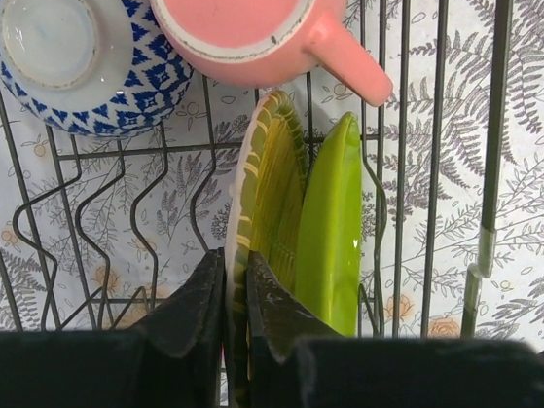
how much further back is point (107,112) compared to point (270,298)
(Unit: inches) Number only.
4.6
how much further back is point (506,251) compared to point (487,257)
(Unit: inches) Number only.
4.3
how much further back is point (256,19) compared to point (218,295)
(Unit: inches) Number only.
1.3
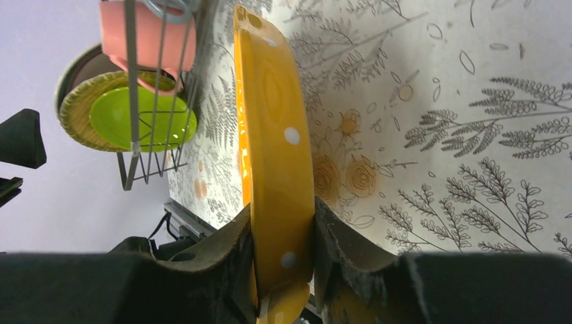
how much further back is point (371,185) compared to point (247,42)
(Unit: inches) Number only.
3.4
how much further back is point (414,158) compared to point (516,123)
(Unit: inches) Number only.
1.7
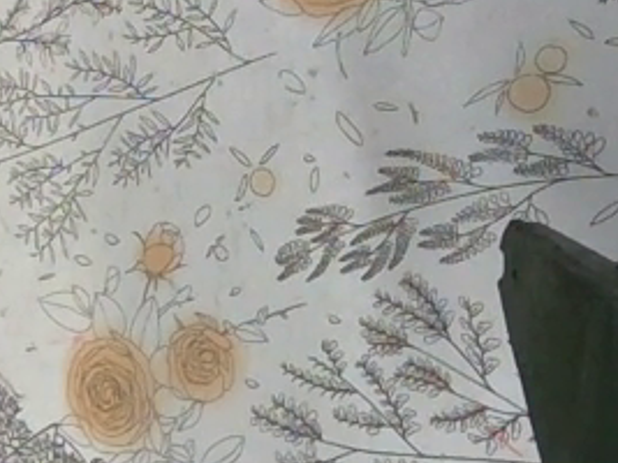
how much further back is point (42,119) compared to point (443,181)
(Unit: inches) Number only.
2.7
